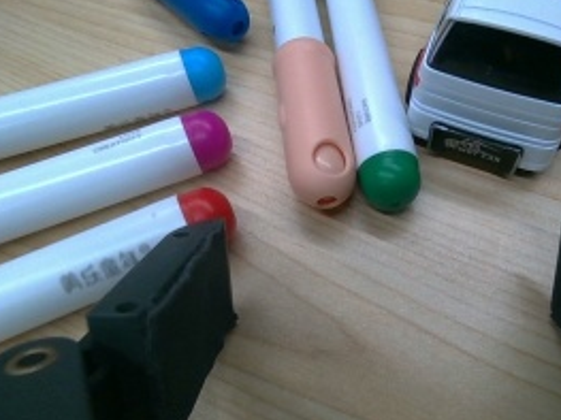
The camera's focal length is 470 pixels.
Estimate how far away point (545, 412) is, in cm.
9.6
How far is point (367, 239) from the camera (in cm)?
11.6
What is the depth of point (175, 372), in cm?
6.5
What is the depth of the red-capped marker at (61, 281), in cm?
10.4
